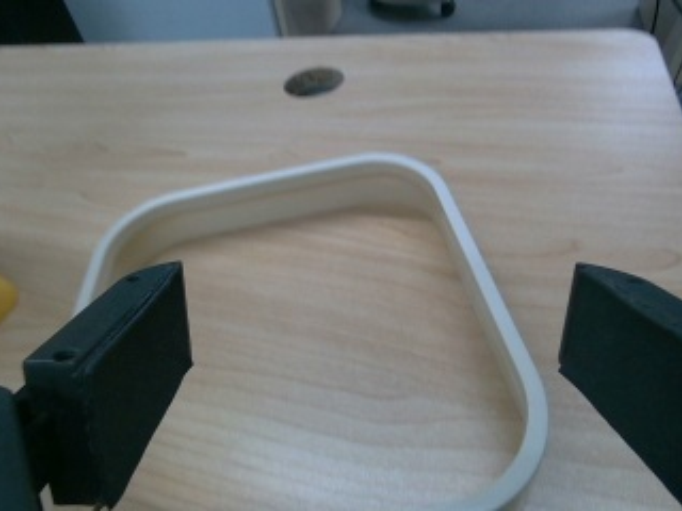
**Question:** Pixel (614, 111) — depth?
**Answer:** 29.0 centimeters

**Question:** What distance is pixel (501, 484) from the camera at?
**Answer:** 12.9 centimeters

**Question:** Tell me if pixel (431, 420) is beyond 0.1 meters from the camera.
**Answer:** Yep

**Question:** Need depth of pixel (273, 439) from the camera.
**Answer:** 17.9 centimeters

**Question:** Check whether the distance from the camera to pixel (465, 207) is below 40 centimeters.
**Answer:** Yep

